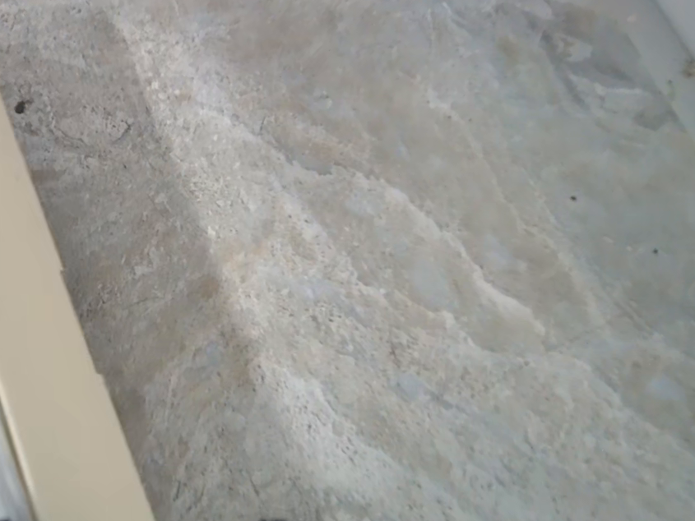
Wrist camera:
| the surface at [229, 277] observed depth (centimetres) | 18.0 |
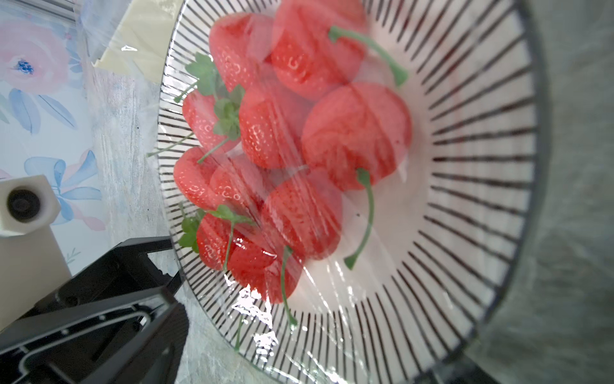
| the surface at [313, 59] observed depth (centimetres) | 8.7 |
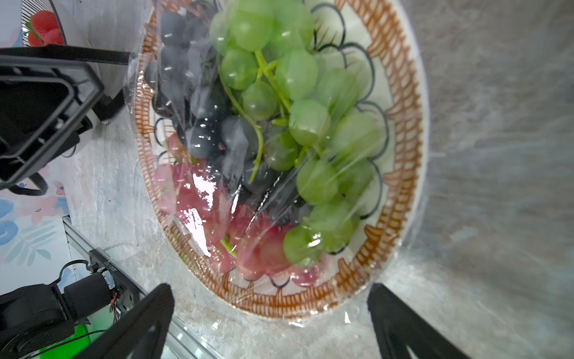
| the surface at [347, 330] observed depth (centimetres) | 14.5 |
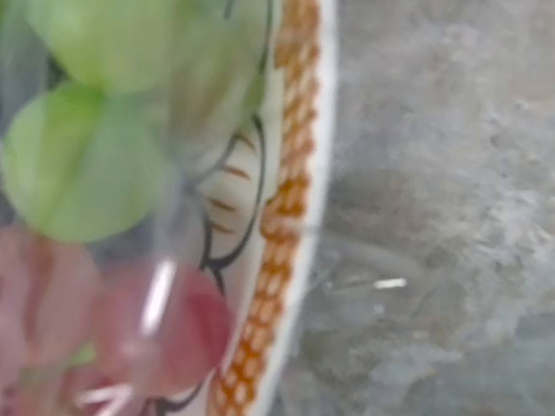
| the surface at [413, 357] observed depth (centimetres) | 10.3 |
